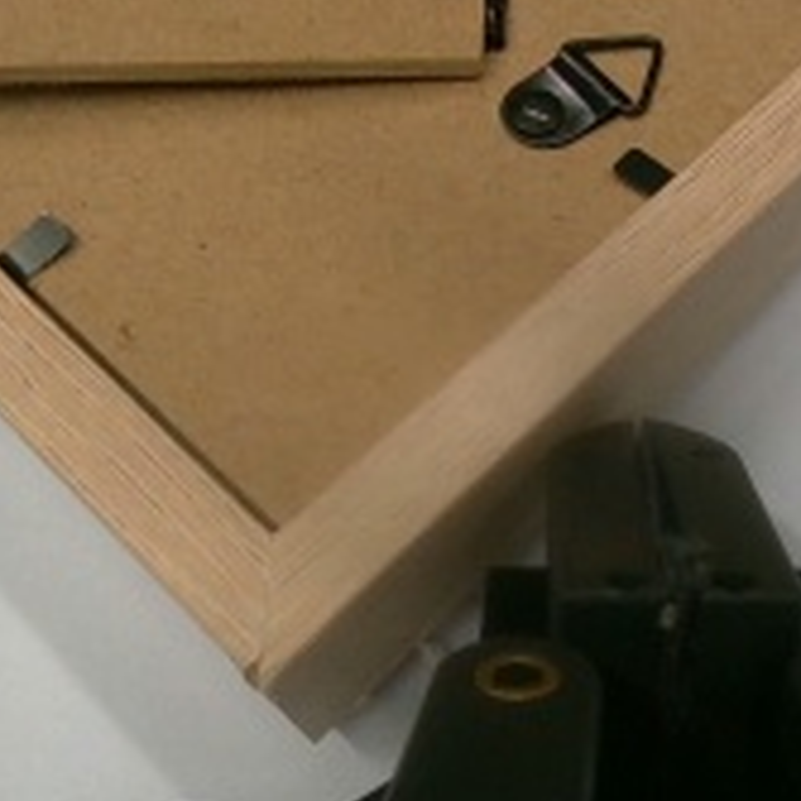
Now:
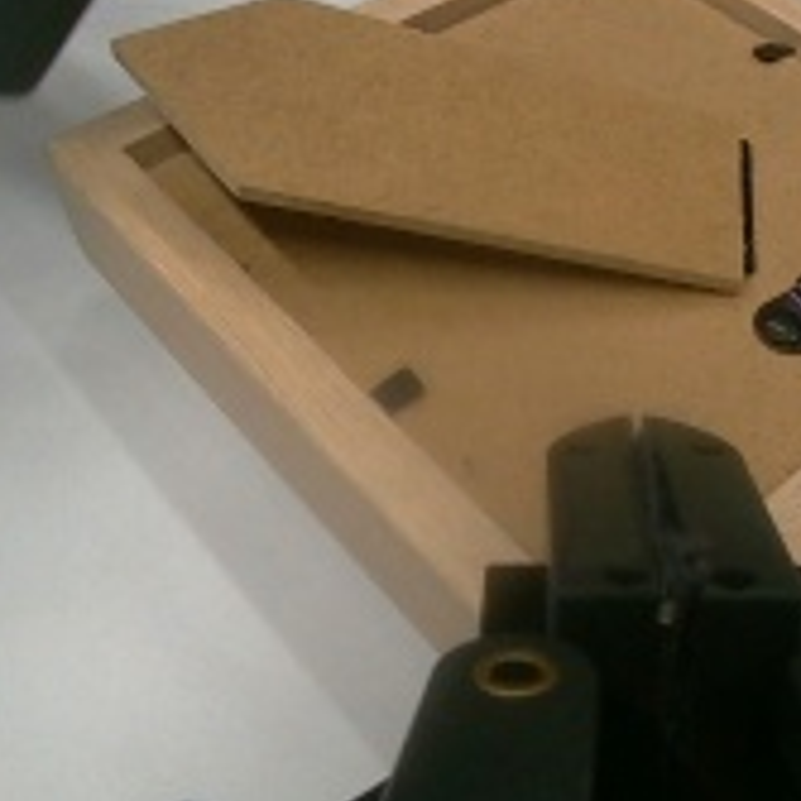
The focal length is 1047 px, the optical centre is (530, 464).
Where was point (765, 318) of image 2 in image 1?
[515, 105]
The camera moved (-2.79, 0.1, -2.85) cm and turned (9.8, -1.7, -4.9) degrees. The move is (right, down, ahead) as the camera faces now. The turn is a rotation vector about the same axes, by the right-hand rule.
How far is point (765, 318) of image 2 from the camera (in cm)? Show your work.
In image 1: (515, 105)
Lens distortion: small
Corrected for the turn = (515, 105) rotated by (-9.8, 1.7, 4.9) degrees = (568, 297)
Shift in x = 568 - 765 = -197 px
Pixels from centre = 568 - 530 = 38 px
Depth = (focal length * move right - pixels from centre * move ahead) / shift = (1047 * (-2.79) - 38 * (-2.85)) / (-197) = (-2921.13 - (-108.3)) / (-197) = -2812.83 / (-197) = 14.3 cm
